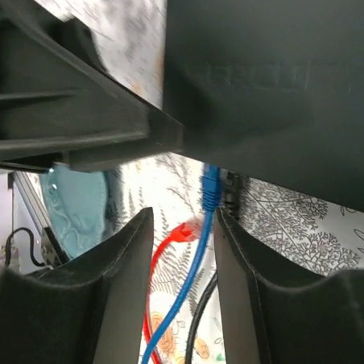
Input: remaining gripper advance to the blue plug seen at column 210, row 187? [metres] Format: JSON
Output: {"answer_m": 0.039}
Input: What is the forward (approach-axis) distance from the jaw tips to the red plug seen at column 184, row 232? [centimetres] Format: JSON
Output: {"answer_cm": 4.2}
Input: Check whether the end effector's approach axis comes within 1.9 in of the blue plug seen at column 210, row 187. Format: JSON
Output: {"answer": true}
